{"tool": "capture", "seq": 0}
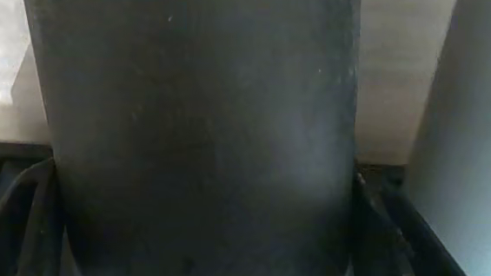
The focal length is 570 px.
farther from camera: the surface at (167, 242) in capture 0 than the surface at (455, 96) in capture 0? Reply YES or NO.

NO

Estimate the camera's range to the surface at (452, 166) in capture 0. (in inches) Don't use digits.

six inches

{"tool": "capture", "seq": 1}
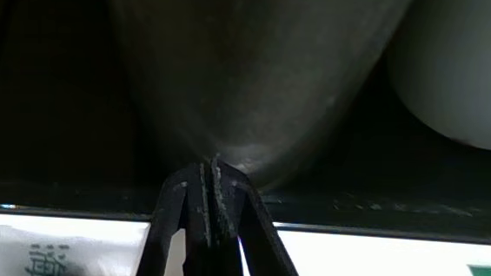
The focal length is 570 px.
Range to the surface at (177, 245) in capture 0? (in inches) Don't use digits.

four inches

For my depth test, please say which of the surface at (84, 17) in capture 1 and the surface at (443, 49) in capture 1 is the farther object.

the surface at (84, 17) in capture 1

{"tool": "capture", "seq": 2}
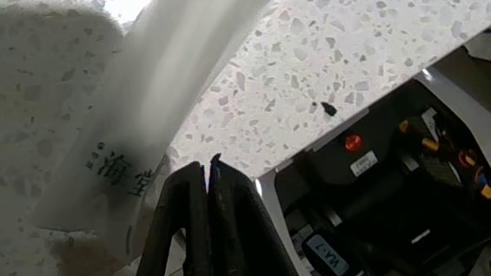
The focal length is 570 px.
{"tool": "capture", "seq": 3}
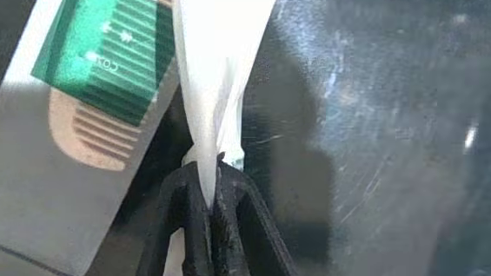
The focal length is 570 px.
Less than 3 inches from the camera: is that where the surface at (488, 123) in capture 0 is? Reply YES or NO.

NO

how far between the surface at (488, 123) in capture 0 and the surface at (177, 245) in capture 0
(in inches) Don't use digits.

three inches

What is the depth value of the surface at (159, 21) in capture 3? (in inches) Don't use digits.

six inches

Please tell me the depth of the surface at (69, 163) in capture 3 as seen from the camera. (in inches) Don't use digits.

six inches

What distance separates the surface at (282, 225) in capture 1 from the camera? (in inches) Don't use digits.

six inches

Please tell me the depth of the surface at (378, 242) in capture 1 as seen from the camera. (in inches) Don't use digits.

six inches

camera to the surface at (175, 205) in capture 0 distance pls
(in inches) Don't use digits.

four inches

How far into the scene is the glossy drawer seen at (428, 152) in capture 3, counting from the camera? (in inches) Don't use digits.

six inches

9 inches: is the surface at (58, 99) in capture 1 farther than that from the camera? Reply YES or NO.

NO

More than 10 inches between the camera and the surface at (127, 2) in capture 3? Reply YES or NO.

NO

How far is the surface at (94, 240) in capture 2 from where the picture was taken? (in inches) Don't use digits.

seven inches

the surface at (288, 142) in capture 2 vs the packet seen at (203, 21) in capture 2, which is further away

the surface at (288, 142) in capture 2

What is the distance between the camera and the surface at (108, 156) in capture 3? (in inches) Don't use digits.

six inches

